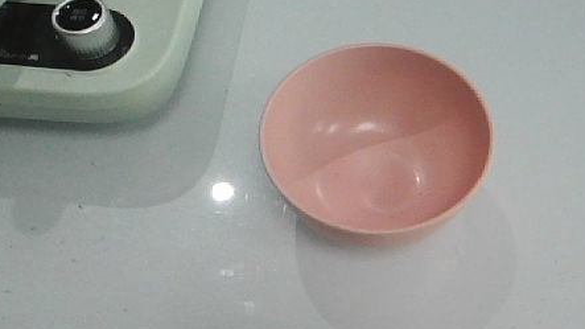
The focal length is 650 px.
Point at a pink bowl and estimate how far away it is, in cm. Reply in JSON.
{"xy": [375, 132], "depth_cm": 41.9}
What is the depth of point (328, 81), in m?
0.401
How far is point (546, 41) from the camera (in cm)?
49.1
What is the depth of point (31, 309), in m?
0.384
